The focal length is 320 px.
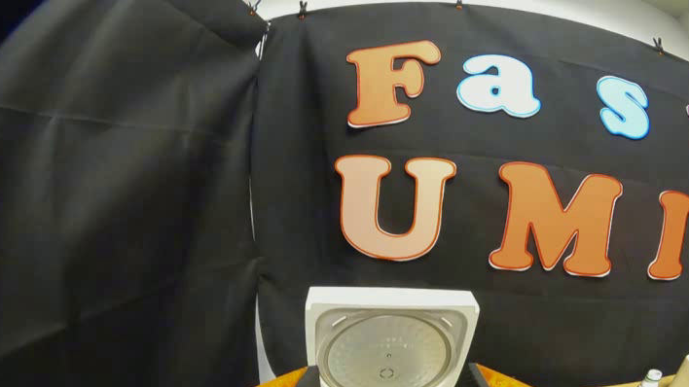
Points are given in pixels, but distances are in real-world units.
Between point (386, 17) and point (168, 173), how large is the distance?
833 mm

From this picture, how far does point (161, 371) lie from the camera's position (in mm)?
527

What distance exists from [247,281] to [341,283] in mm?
301

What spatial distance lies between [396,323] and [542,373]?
0.68 metres

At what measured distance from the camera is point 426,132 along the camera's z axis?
810mm

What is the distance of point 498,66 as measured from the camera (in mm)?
757

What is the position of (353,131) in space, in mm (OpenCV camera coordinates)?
(22, -203, 883)

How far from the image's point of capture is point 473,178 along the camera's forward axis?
755 mm

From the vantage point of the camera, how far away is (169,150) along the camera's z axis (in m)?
0.65

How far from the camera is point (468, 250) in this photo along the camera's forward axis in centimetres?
74.7

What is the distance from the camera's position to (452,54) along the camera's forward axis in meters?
0.81

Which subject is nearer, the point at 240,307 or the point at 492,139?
the point at 492,139

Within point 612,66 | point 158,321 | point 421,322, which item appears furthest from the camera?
point 612,66

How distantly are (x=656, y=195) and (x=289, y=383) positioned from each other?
102.4 centimetres

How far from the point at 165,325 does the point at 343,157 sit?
687 millimetres

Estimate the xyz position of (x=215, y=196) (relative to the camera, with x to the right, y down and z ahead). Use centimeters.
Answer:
(-35.9, -0.1, 81.6)

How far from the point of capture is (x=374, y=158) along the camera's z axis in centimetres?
85.0

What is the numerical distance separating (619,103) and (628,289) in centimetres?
63.7

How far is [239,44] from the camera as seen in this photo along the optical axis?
88.5cm

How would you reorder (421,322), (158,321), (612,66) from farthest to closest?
(612,66)
(158,321)
(421,322)

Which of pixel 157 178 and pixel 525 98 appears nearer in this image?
pixel 157 178

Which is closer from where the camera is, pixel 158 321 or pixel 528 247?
pixel 158 321

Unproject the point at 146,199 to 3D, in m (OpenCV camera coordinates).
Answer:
(-0.434, -0.005, 0.581)
